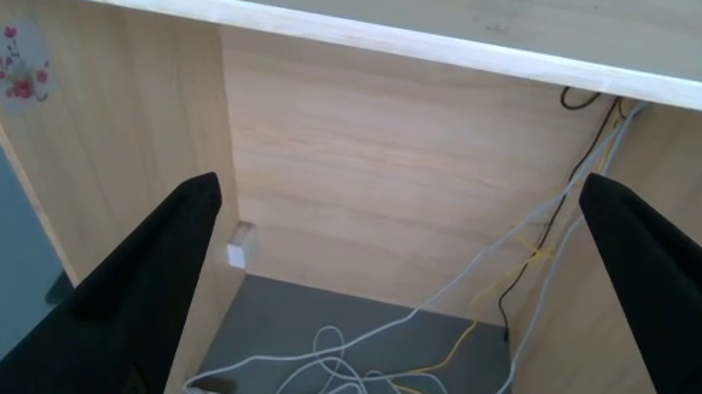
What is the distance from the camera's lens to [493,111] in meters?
0.849

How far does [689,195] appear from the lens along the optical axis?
0.604m

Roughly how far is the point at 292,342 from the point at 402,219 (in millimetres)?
427

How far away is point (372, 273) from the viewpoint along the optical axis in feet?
3.899

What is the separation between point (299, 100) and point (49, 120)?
0.474 m

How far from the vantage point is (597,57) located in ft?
0.932

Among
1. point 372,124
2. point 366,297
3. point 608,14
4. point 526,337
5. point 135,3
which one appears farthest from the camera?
point 366,297

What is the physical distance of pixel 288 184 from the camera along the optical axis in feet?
3.375

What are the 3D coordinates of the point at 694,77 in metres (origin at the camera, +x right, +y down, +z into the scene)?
(0.214, -0.074, 0.279)

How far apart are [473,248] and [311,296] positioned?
0.458m

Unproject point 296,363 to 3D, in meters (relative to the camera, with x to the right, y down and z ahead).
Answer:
(-0.129, 0.407, 1.135)

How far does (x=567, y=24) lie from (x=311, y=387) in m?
0.998

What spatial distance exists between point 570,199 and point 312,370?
2.328 ft

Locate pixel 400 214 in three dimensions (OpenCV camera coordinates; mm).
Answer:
(115, 38, 1043)

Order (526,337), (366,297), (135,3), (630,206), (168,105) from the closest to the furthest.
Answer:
(630,206)
(135,3)
(168,105)
(526,337)
(366,297)

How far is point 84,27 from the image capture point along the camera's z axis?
1.643 feet

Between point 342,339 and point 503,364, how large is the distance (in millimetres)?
408

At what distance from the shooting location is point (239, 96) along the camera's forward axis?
2.956ft

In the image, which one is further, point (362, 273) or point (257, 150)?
point (362, 273)

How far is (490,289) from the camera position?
113.5cm

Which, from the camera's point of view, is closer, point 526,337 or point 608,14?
point 608,14

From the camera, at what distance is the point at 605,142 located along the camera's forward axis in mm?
819

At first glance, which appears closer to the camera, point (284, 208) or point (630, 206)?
point (630, 206)
